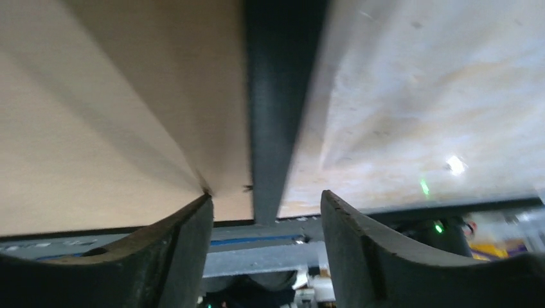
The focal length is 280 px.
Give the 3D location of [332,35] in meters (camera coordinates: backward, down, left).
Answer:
(-0.073, -0.032, -0.016)

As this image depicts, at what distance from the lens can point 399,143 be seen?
0.135 meters

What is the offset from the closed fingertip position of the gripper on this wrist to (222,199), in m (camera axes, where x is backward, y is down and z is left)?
(-0.019, 0.006, 0.026)

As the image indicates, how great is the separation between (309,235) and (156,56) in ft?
0.904

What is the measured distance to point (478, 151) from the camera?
6.02 inches

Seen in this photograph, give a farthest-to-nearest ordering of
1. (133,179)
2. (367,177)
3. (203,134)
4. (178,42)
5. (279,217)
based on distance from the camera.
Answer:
(279,217), (367,177), (133,179), (203,134), (178,42)

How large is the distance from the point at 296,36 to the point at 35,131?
90 mm

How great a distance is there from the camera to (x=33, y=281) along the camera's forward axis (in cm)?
4.1

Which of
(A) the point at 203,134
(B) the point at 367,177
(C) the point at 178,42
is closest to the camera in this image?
(C) the point at 178,42

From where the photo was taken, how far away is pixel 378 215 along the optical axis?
0.872ft

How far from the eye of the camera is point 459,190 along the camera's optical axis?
223mm

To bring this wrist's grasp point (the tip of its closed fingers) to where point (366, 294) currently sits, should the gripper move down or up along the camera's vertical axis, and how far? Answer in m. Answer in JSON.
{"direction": "down", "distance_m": 0.020}

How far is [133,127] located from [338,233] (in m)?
0.086

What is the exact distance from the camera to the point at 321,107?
10.2 cm

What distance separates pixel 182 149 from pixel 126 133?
0.067ft

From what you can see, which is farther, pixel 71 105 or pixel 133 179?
pixel 133 179

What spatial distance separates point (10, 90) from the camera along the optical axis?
0.074 m

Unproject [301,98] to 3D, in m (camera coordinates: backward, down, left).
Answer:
(-0.087, -0.018, -0.009)

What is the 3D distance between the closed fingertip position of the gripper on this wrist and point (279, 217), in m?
0.106

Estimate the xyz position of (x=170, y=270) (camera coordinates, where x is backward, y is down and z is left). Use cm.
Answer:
(-8.8, 3.6, 3.2)

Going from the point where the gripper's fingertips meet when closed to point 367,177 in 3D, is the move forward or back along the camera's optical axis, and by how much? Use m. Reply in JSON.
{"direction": "forward", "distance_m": 0.025}

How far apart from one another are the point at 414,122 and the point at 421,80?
30mm

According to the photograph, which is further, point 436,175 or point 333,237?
point 436,175

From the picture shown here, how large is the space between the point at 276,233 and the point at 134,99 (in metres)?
0.242

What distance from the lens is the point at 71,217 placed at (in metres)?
0.173

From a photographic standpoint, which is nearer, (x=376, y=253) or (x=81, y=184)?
(x=376, y=253)

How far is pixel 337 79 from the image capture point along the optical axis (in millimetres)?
89
